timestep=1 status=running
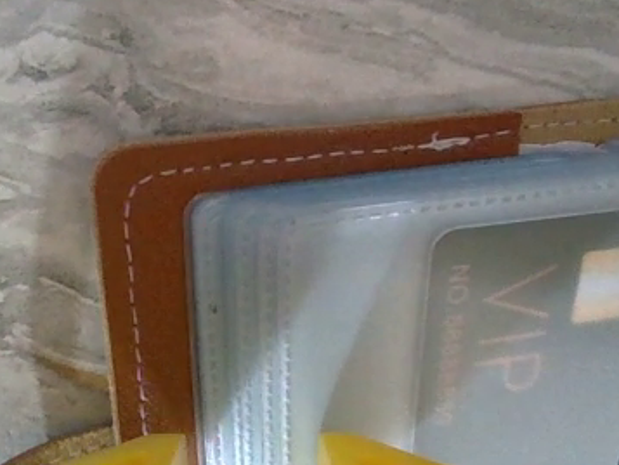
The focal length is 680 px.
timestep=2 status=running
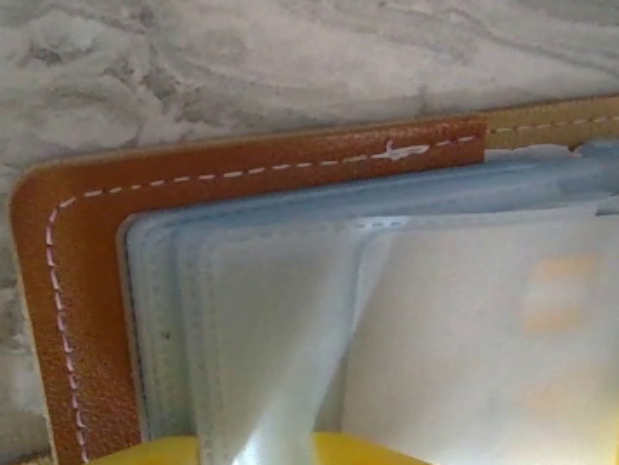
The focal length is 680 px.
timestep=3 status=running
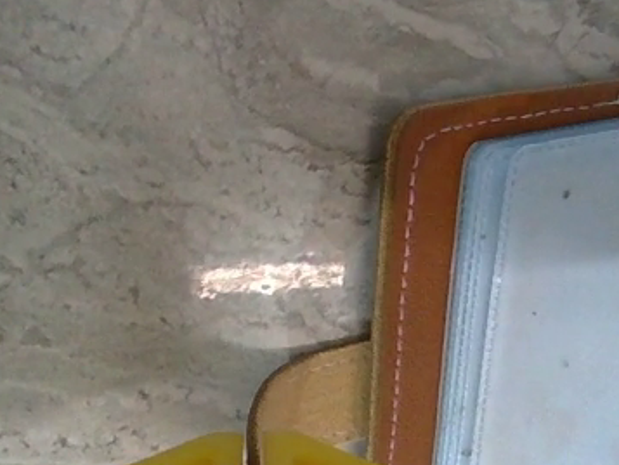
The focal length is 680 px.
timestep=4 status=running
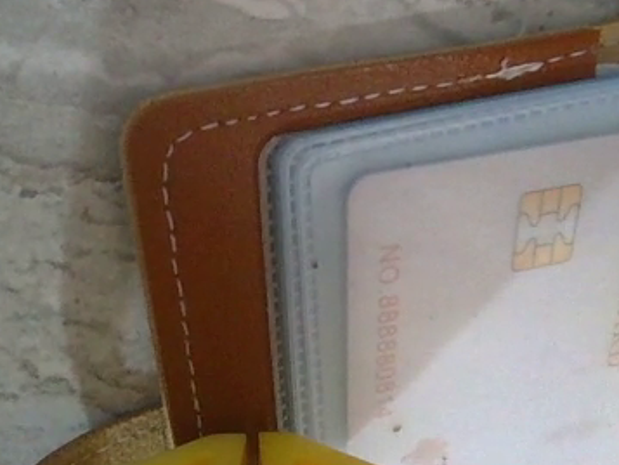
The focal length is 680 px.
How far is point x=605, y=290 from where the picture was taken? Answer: 9.7 centimeters
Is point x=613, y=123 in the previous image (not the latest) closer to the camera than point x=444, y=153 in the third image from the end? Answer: No
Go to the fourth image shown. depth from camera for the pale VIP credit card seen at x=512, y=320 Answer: 9.4 centimeters
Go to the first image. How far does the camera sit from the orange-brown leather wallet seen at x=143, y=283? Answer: 8.4 centimeters
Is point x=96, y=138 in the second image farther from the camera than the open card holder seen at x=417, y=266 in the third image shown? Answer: No
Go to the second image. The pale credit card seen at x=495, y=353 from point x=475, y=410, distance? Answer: 0.9 centimeters
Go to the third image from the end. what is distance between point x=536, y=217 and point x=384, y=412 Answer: 3.2 centimeters
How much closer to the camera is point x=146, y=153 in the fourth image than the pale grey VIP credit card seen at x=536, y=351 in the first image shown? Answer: 2.7 centimeters
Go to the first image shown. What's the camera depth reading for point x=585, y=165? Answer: 9.3 centimeters
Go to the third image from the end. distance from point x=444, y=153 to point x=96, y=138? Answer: 4.2 centimeters
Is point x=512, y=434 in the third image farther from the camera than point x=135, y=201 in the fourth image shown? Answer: Yes
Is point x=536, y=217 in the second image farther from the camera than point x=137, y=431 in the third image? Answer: No
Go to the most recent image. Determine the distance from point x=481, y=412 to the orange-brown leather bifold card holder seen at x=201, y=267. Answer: 4.8 centimeters
